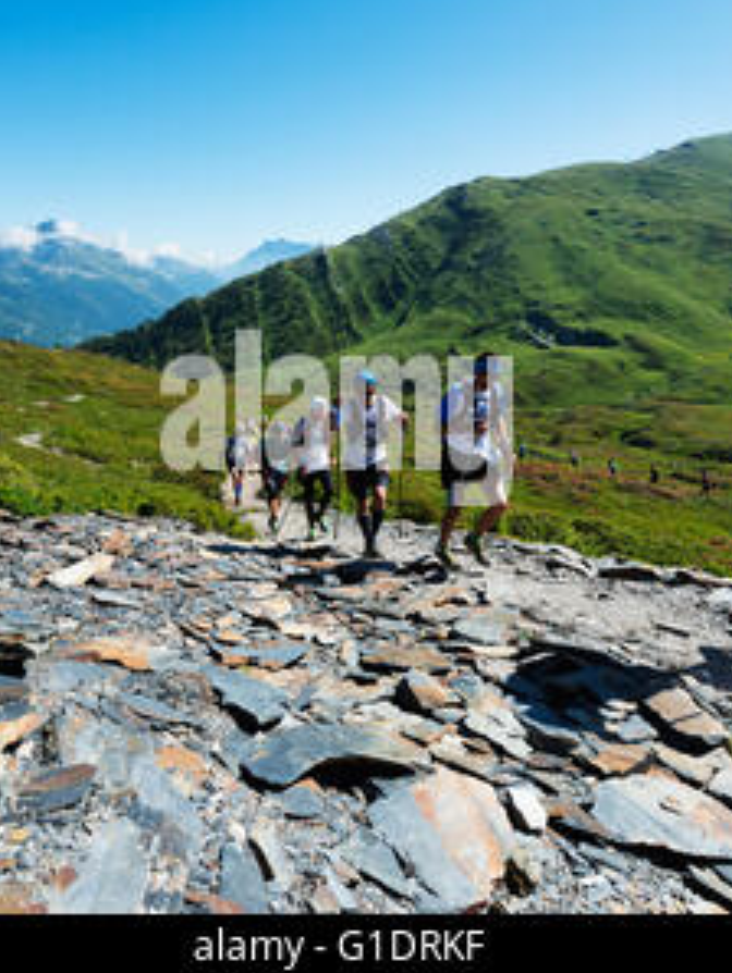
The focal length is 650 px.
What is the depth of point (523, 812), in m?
4.078
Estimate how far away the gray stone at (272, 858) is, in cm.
339.8
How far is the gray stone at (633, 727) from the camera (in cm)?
540.2
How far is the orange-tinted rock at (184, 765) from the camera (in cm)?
414.8
